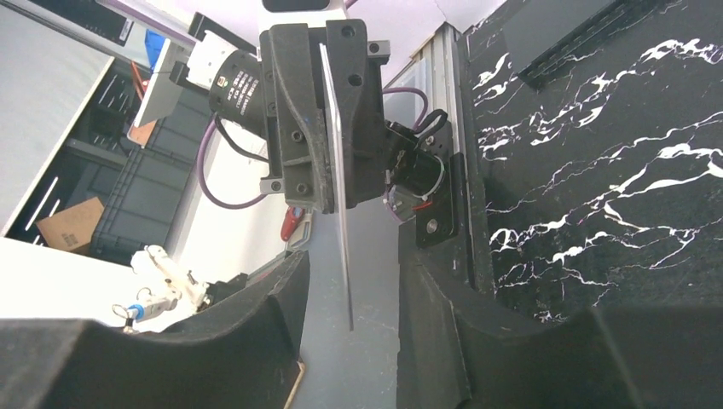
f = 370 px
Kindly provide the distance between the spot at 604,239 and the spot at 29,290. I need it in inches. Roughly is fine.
around 87 inches

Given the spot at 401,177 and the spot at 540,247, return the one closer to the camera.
the spot at 540,247

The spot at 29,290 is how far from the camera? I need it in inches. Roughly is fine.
around 65 inches

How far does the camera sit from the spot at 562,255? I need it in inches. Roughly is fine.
around 14 inches

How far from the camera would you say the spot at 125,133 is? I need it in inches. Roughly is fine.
around 98 inches

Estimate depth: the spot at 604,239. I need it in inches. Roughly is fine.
around 13 inches

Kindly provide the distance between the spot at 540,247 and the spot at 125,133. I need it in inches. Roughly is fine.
around 111 inches

